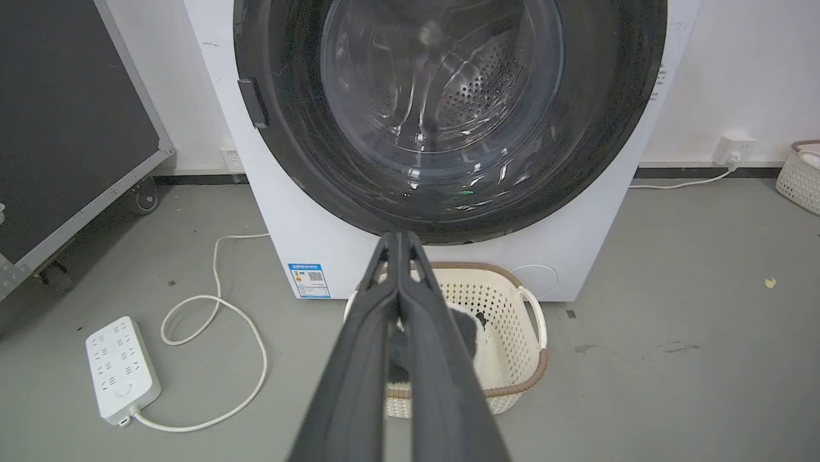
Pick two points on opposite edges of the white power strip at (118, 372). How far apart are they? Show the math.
Physical size ≈ 11.1 cm
Opposite edges: (93, 382), (150, 361)
Size in the image = √((150 − 93)² + (382 − 361)²) = 61 px
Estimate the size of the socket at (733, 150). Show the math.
Physical size ≈ 10.3 cm
Opposite edges: (727, 163), (742, 133)
Size in the image = √((742 − 727)² + (163 − 133)²) = 34 px
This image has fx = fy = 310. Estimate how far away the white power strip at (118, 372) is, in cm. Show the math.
Depth = focal length × physical size ÷ size in the image = 310 × 11.1 ÷ 61 = 56.4 cm
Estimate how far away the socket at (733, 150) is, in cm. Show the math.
Depth = focal length × physical size ÷ size in the image = 310 × 10.3 ÷ 34 = 93.9 cm
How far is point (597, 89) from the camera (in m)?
0.357
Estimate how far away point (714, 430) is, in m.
0.481
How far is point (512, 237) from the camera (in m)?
0.552
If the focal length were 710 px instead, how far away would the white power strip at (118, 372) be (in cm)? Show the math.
Depth = focal length × physical size ÷ size in the image = 710 × 11.1 ÷ 61 = 129.2 cm
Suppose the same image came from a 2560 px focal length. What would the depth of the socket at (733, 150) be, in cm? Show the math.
Depth = focal length × physical size ÷ size in the image = 2560 × 10.3 ÷ 34 = 775.5 cm
